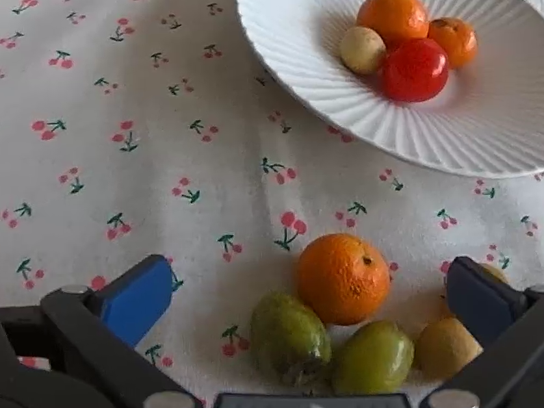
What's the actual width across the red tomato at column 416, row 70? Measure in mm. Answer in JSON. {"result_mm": 38}
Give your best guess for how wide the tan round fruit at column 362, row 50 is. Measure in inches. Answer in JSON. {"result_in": 1.0}
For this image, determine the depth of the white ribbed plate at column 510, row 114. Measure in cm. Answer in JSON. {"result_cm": 26.4}
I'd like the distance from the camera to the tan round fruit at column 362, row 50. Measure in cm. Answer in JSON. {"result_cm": 25.9}
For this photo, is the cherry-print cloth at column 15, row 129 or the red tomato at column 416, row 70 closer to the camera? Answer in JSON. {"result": "cherry-print cloth"}
